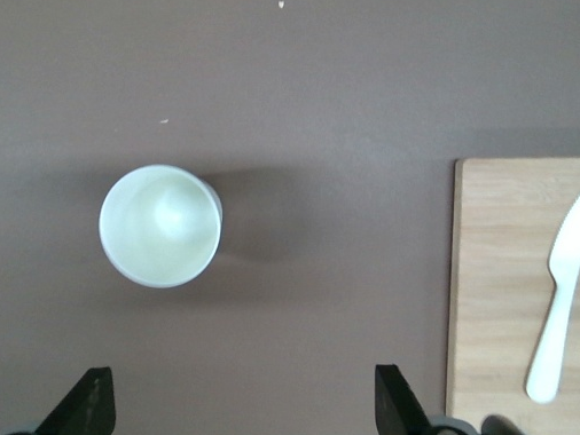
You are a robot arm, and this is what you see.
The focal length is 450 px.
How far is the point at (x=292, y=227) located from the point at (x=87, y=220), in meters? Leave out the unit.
0.17
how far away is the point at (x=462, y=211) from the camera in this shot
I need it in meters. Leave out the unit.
0.34
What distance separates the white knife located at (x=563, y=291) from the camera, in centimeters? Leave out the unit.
34
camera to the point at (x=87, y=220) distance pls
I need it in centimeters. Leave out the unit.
35
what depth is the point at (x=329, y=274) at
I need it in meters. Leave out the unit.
0.36
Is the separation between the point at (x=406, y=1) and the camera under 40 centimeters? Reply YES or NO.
YES
